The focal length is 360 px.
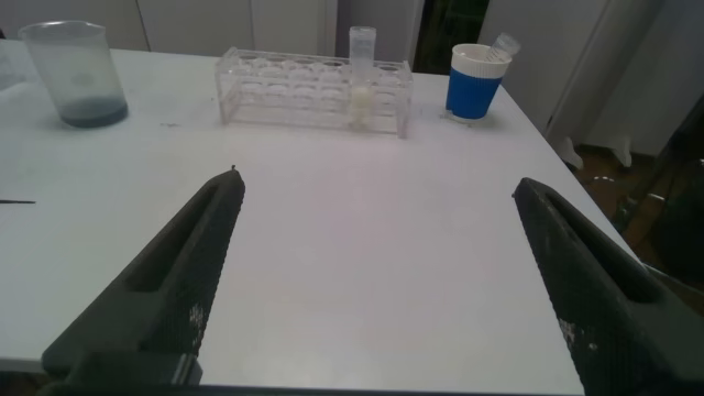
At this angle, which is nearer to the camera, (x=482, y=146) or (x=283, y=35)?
(x=482, y=146)

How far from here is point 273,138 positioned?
1.434ft

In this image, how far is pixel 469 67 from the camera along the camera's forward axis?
455mm

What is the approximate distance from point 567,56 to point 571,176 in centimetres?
125.4

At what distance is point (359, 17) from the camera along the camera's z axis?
1223mm

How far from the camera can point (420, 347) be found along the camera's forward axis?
24.0 centimetres

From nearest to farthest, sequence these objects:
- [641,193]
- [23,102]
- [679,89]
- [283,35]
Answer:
1. [23,102]
2. [641,193]
3. [283,35]
4. [679,89]

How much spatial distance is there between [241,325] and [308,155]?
22.0 cm

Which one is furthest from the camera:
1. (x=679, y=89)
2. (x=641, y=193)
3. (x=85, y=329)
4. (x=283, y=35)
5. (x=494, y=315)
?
(x=679, y=89)

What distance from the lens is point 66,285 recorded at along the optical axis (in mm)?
259

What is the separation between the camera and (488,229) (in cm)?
33.7

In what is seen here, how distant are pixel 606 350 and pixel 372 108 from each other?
0.416 meters

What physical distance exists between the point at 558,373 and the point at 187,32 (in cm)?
148.7

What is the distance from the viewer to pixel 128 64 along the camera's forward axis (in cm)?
58.9

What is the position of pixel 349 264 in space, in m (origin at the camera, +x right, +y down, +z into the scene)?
(0.000, 0.051, 0.291)

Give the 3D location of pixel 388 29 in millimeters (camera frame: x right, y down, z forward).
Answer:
(130, -566, 1167)

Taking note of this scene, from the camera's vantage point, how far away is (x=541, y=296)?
0.280 meters

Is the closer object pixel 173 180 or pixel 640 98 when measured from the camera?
pixel 173 180

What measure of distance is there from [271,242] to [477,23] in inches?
96.95

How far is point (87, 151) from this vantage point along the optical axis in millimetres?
392

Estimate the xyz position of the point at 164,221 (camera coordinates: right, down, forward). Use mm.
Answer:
(-164, 18, 315)

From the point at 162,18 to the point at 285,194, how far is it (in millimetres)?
1275
